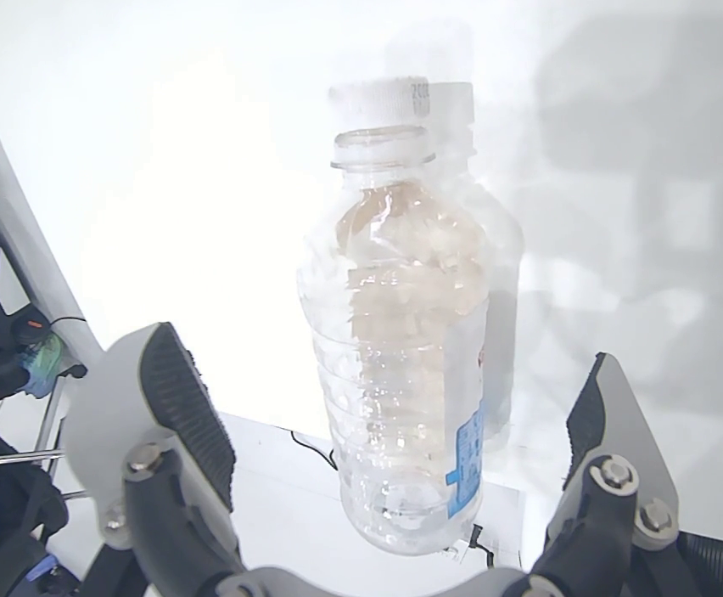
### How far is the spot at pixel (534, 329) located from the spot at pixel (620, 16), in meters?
roughly 0.105 m

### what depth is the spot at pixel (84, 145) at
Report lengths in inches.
roughly 9.0 in

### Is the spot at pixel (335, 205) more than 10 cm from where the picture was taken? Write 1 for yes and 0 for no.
1

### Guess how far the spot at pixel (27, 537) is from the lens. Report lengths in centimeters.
roughly 132.7 cm

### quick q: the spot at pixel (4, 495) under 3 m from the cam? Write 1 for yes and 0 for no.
1

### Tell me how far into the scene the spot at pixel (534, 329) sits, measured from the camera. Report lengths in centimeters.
roughly 16.1 cm

